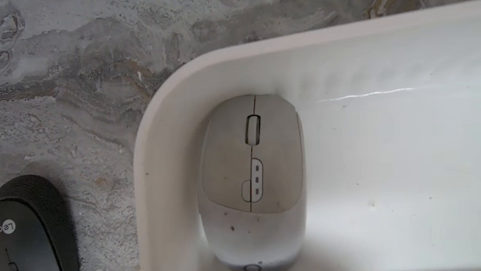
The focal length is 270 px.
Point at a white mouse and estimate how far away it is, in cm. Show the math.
Location: (253, 157)
Opposite edges: (198, 187), (305, 187)
Apparent span = 305 - 198 = 107 px
Physical span ≈ 5.9 cm
Depth = focal length · physical span / apparent span = 270 · 5.9 / 107 = 14.9 cm
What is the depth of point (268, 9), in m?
0.183
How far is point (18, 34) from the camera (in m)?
0.217
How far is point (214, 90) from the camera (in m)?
0.146
